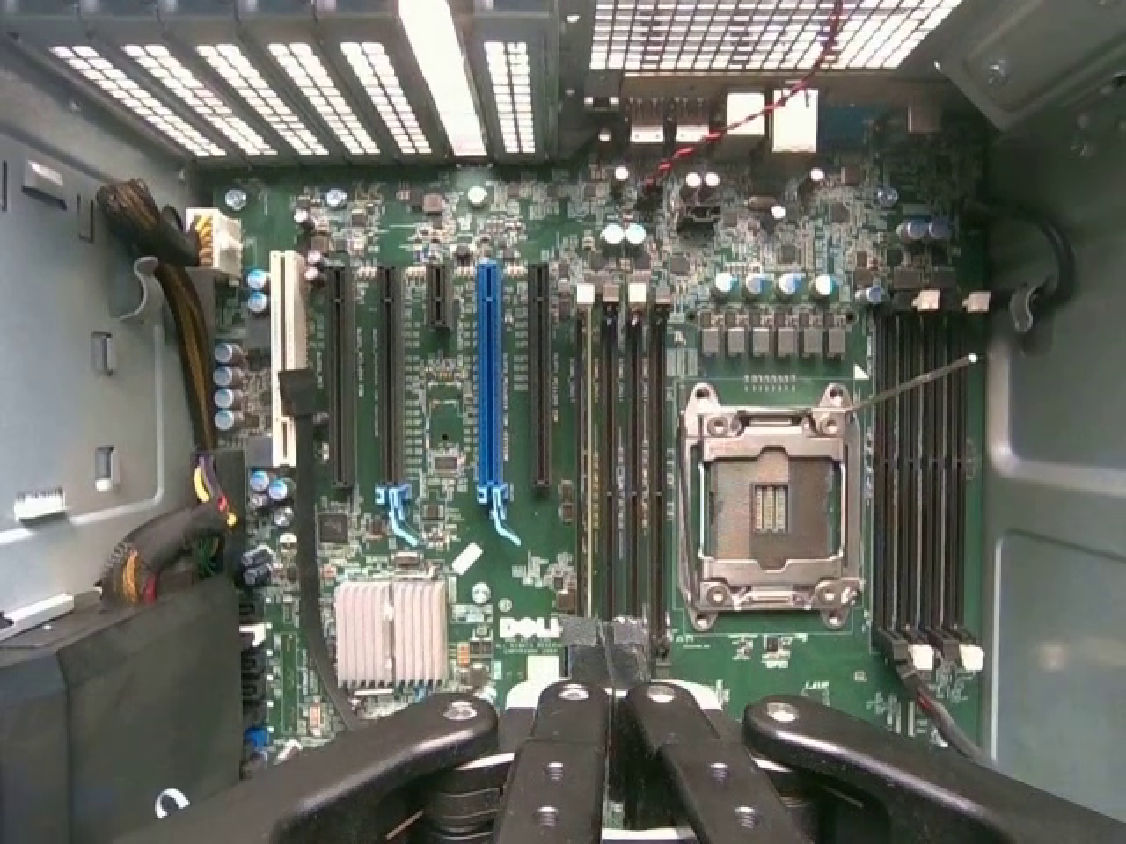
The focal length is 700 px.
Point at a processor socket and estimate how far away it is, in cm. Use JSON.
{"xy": [767, 473], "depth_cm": 28.7}
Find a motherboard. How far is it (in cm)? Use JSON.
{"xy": [489, 466], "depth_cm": 28.2}
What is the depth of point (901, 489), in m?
0.29
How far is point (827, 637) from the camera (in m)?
0.29
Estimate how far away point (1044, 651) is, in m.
0.26
